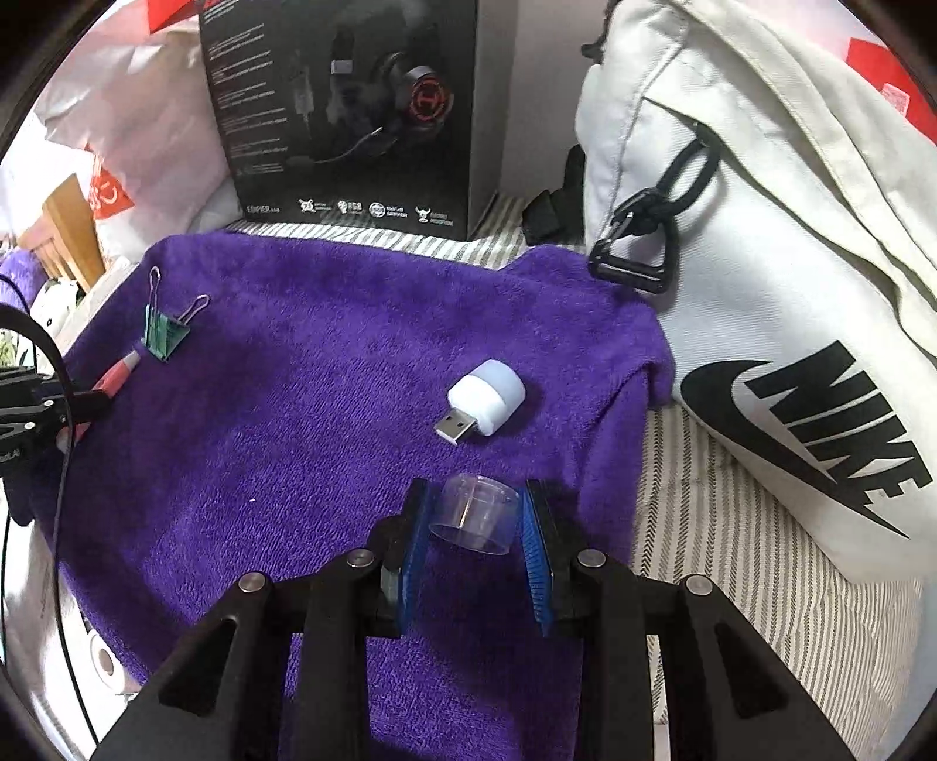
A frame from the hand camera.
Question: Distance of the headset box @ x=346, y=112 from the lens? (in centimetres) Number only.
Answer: 15.5

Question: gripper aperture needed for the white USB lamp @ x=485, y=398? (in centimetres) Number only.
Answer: 2.3

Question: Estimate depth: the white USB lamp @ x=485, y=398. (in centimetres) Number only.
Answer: 12.8

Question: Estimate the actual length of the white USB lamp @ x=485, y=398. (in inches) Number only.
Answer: 1.4

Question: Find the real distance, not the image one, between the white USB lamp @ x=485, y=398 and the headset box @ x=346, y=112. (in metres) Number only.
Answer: 0.193

